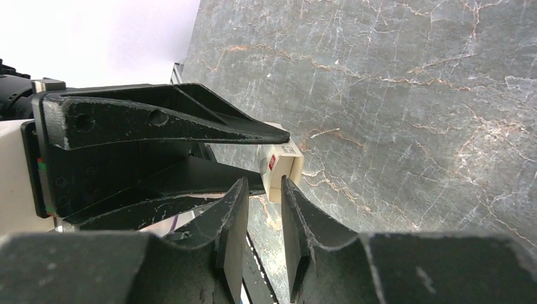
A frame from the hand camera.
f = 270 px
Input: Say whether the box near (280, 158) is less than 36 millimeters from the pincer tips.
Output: Yes
